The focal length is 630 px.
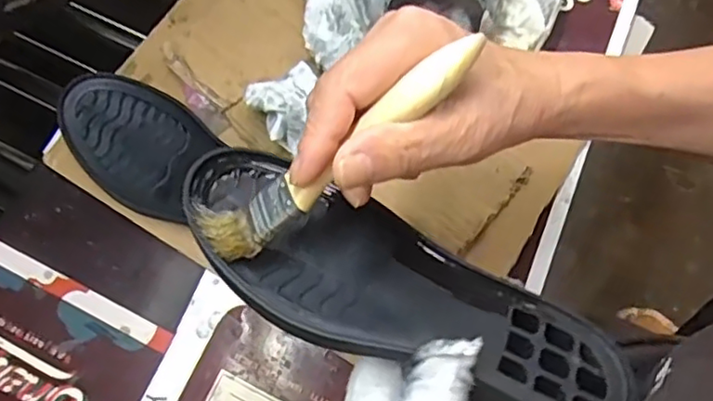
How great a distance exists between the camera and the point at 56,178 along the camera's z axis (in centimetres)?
44.9

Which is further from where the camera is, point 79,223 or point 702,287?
point 702,287

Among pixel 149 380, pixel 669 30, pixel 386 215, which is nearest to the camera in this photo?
pixel 386 215

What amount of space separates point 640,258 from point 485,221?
96.6 cm

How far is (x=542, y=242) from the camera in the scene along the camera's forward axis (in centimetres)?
45.0

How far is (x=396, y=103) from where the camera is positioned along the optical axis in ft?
0.80

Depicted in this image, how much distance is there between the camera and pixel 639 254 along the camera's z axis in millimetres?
1247

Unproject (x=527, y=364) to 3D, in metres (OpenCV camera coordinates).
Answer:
(0.071, 0.068, 0.258)

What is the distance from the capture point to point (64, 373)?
418 mm

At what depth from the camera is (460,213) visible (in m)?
0.42

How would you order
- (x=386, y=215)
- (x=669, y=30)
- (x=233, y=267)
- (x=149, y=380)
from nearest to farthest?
(x=233, y=267) < (x=386, y=215) < (x=149, y=380) < (x=669, y=30)

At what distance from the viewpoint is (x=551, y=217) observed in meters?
0.45

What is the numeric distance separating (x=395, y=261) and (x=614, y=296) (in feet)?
3.62

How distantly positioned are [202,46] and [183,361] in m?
0.23

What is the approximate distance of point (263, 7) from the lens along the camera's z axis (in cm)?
47.8

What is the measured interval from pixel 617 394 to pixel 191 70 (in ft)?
1.14

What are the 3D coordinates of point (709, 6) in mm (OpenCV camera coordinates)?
(804, -443, 1424)

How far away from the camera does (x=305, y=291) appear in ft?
0.90

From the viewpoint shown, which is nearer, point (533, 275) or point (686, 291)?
point (533, 275)

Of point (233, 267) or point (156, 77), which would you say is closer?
point (233, 267)

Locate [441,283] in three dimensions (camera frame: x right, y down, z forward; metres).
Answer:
(0.038, 0.037, 0.282)

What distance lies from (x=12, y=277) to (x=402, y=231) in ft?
0.98

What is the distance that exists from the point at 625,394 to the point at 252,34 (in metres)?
0.35
